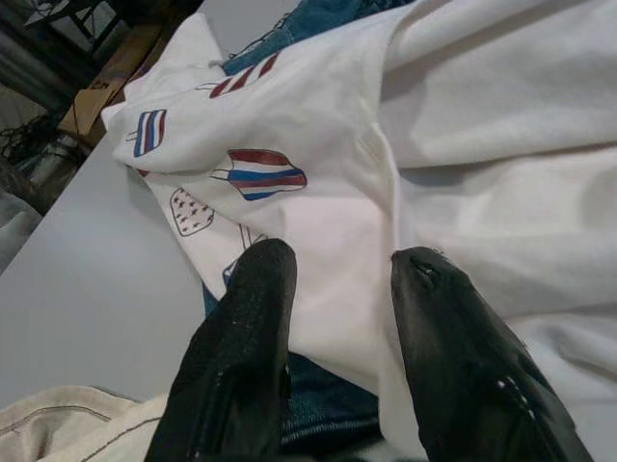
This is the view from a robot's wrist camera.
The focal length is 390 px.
Find the distance between the cloth @ (x=463, y=145) and the camera. (Unit: cm) Digits only.

13

Please tell me the depth of the surface at (x=447, y=171) as seen from the camera. (Unit: cm) Digits only.

14

The surface at (x=499, y=64) is less than 5.1 cm from camera, true? (Y/N)

N

Which has more distance from the camera: the surface at (x=346, y=295) or the surface at (x=587, y=351)?

surface at (x=346, y=295)

What's the camera's distance to the surface at (x=267, y=62)? (Unit: cm) Digits only.

18

Let me check the distance from the cloth @ (x=463, y=145) to the surface at (x=267, y=62). (Unit: cm) Digits only.

10

